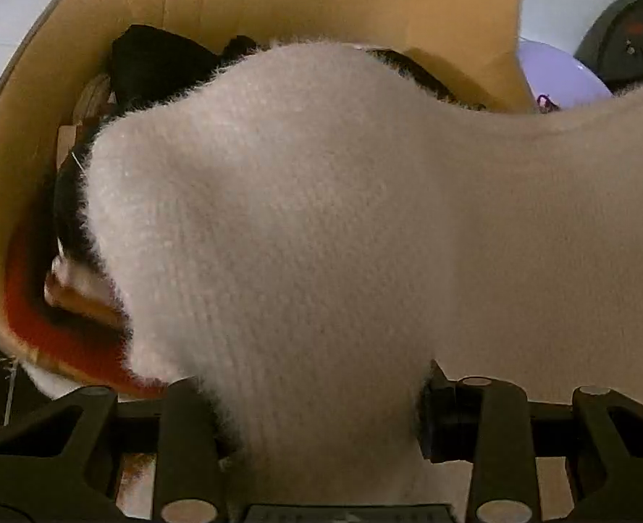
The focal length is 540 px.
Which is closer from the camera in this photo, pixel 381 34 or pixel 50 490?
pixel 50 490

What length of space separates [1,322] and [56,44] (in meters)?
0.231

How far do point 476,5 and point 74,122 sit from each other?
16.33 inches

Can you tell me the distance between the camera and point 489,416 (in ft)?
0.286

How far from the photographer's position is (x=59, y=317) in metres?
0.335

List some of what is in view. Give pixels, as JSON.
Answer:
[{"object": "fuzzy cream-white knitted garment", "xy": [312, 213]}]

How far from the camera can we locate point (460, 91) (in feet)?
1.773

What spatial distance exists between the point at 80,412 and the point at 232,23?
50.5 cm

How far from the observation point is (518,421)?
0.277 feet

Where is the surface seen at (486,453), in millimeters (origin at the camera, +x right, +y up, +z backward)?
(25, -30, -76)

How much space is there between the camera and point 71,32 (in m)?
0.399

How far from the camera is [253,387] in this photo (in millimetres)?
96

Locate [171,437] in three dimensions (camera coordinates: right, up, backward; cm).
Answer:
(-2.4, -2.8, -8.1)

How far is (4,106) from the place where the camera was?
337 mm

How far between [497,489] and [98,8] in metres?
0.503

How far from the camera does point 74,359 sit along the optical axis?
0.330m

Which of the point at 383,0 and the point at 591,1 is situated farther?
the point at 591,1

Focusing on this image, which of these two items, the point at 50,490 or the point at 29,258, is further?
the point at 29,258
